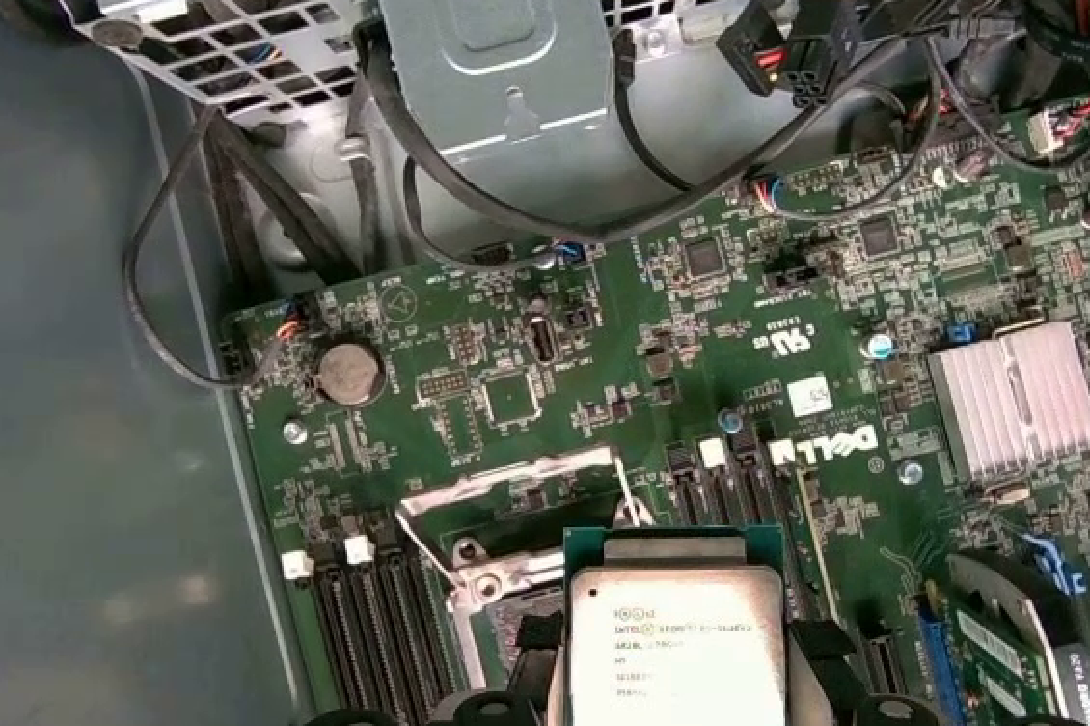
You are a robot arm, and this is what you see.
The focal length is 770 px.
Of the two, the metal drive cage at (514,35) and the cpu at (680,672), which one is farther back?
metal drive cage
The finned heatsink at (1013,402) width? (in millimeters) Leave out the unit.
47
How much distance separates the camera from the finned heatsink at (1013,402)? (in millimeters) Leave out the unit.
242
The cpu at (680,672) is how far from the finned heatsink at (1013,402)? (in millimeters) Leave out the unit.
157
